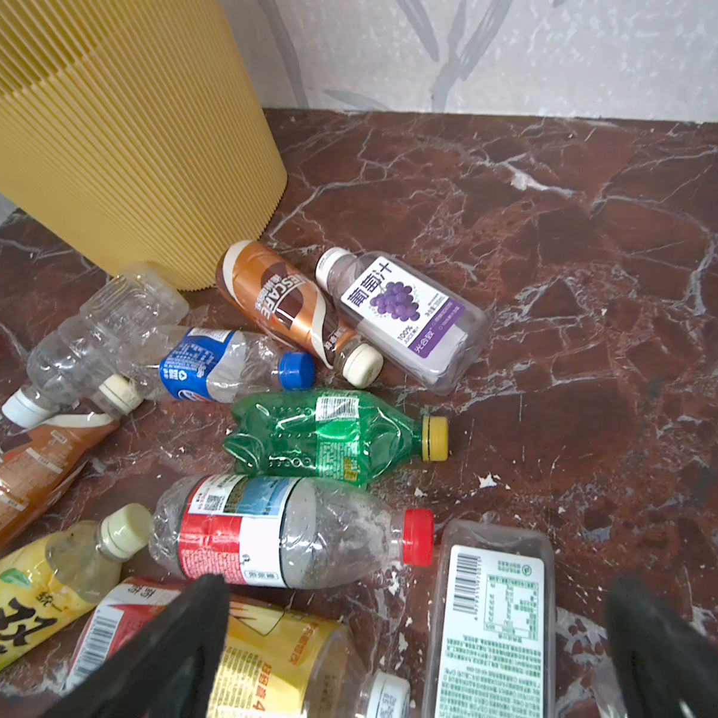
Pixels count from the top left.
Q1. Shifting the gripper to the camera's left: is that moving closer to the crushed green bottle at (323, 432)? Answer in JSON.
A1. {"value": "yes"}

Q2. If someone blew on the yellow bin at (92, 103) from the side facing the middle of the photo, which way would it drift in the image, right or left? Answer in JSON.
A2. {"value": "left"}

